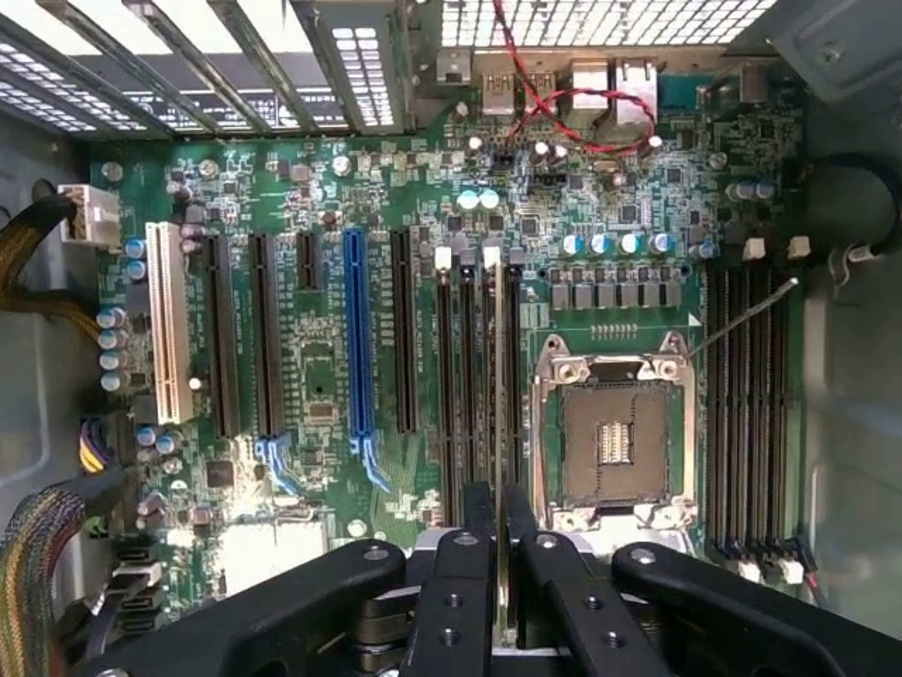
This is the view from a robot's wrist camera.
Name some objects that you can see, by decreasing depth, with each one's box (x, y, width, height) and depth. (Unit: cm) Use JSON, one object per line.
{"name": "green motherboard", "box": [92, 75, 711, 543], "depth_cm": 25.5}
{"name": "black cable", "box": [85, 574, 64, 86], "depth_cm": 23.8}
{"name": "black cable", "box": [812, 152, 90, 105], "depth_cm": 21.4}
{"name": "red wire", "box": [493, 0, 161, 154], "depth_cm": 20.8}
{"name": "braided cable bundle", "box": [0, 193, 99, 147], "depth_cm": 18.0}
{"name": "braided cable bundle", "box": [0, 485, 85, 192], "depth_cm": 17.3}

